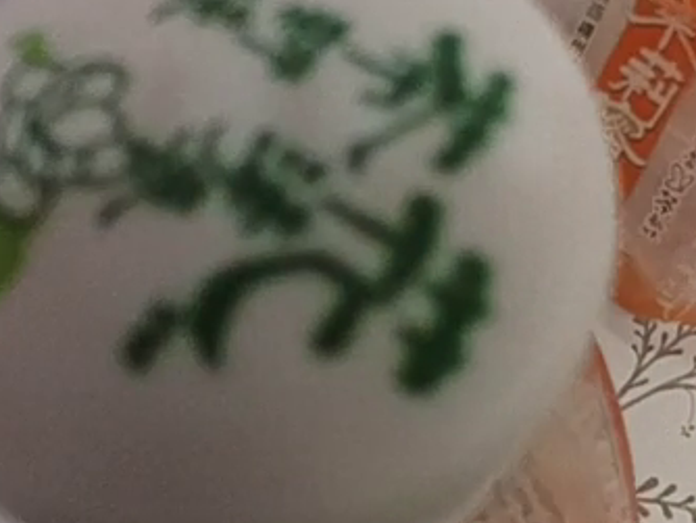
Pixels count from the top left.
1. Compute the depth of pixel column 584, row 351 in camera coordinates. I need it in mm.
209 mm
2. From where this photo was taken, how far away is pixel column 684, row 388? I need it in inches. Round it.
8 in
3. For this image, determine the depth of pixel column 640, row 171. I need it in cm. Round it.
16 cm
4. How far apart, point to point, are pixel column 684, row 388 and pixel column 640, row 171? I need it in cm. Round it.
9 cm
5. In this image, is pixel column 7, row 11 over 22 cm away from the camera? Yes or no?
yes
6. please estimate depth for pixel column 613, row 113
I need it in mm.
156 mm
